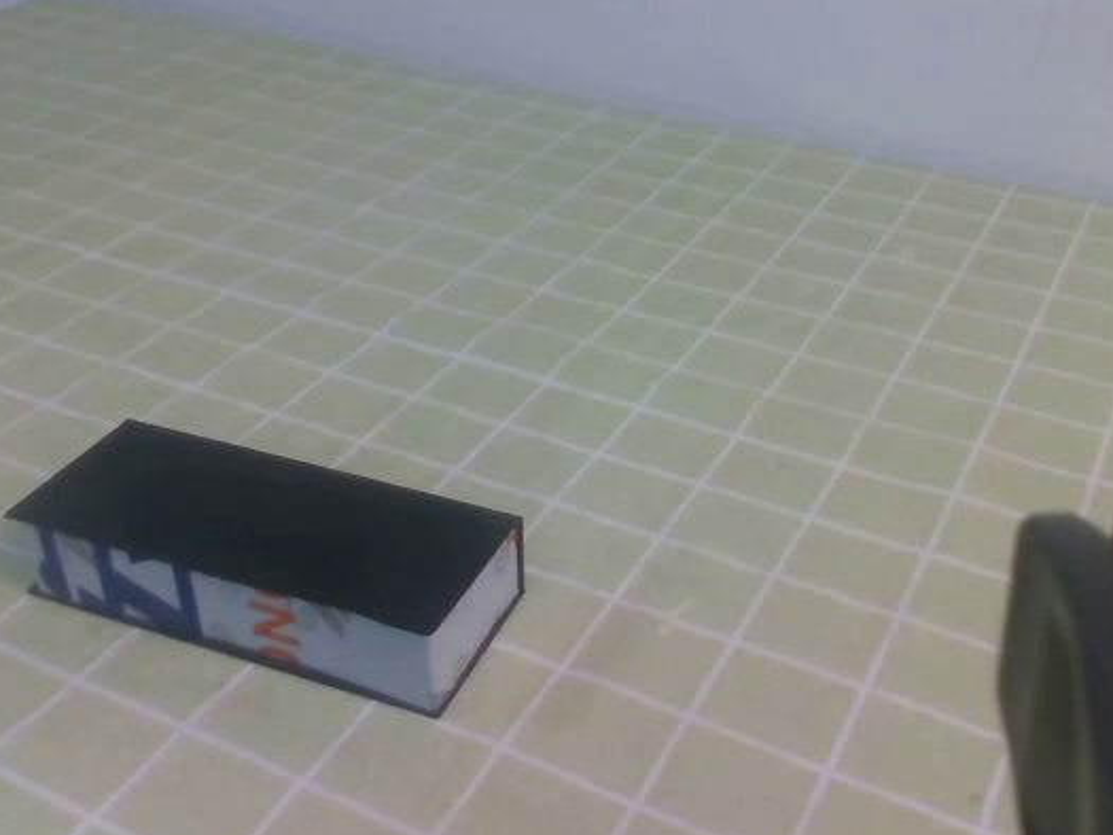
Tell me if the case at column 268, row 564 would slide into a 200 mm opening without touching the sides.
yes
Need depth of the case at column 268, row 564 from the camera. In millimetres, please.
438 mm
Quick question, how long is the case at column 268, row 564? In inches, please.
6.9 in
